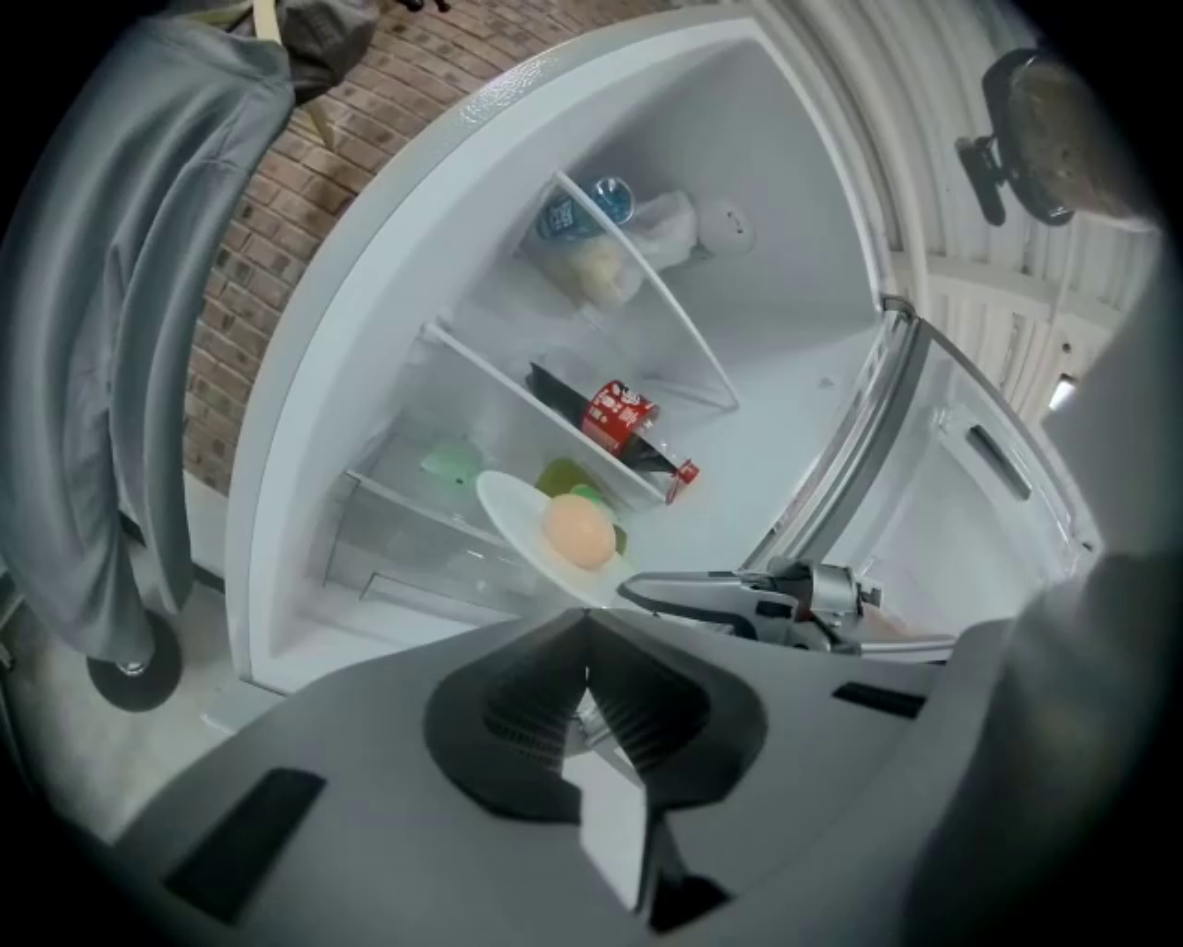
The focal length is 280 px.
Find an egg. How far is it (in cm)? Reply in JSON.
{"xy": [577, 528], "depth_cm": 17.6}
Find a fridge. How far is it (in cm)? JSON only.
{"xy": [843, 439], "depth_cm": 28.3}
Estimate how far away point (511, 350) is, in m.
0.506
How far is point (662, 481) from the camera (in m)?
0.425
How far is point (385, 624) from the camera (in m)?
0.270
